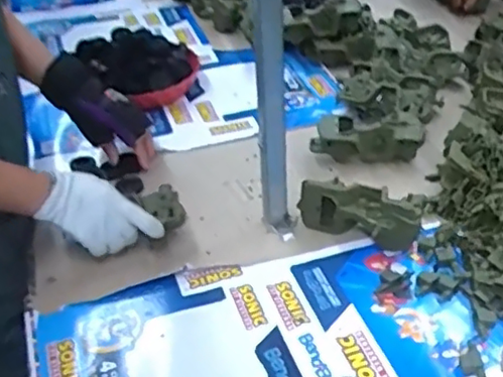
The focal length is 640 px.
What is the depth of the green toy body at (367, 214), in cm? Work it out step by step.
Edges: (300, 195), (420, 229)
Actual span ~ 18.3 cm
Span in pixels = sqrt((420 - 300)**2 + (229 - 195)**2) = 125 px
Distance = focal length * actual span / span in pixels = 640 * 18.3 / 125 = 93.7 cm
